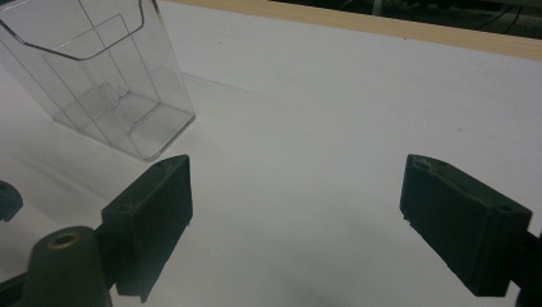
When pixel (441, 54) and pixel (124, 172) are compared by distance to the camera, the closer is pixel (124, 172).
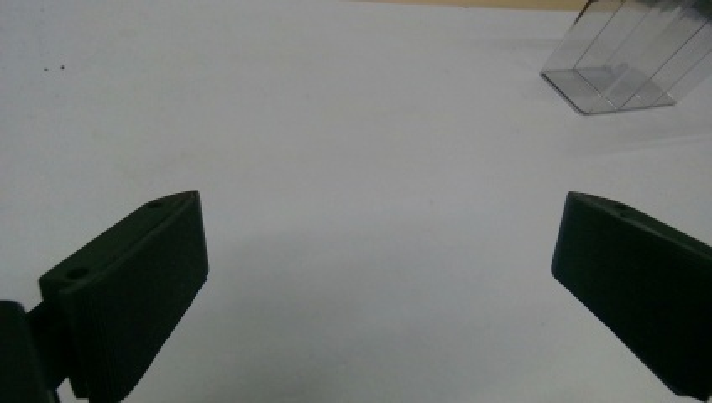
When pixel (272, 146) and pixel (608, 76) are compared by distance to the camera, the closer is pixel (272, 146).
